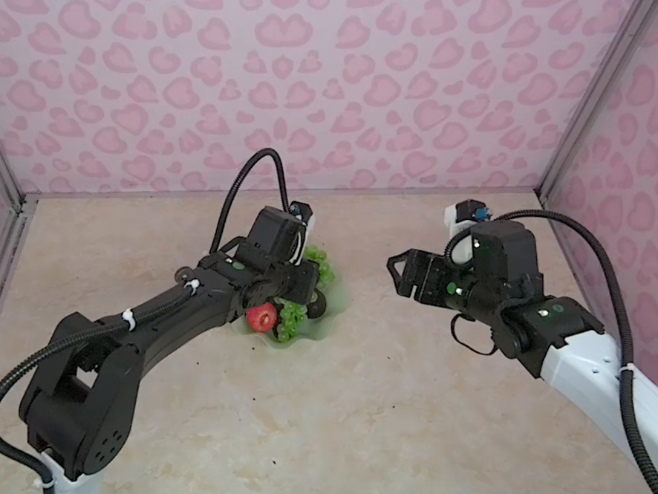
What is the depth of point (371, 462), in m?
0.863
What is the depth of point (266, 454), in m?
0.873
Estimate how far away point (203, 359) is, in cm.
98.0
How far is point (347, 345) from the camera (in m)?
0.994
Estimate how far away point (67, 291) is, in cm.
107.6
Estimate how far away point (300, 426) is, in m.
0.901
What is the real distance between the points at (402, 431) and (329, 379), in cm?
14.3
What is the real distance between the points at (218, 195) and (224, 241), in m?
0.499
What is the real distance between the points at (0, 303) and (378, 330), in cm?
72.4
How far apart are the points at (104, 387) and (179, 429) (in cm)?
44.3
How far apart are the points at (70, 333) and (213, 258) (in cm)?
22.1
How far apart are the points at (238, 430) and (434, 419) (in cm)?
32.1
